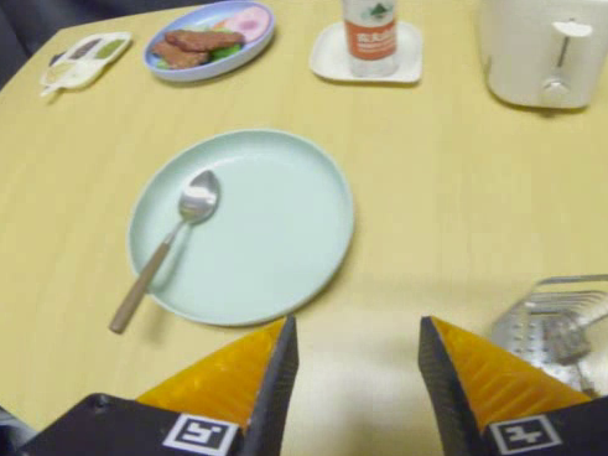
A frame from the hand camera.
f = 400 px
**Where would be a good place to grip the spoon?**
By its brown handle

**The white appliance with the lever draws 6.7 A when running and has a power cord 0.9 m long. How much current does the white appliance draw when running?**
6.7 A

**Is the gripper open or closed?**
Open

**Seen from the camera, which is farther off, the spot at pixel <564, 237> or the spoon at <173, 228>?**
the spoon at <173, 228>

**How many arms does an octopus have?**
Eight

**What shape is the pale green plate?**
Round

